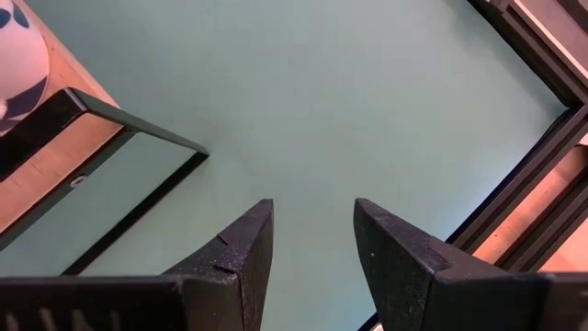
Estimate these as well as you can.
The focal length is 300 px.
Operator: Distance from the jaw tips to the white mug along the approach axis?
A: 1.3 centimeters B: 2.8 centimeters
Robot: B
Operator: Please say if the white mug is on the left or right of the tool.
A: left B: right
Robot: A
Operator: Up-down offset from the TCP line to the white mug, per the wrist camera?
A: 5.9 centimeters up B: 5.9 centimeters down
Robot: A
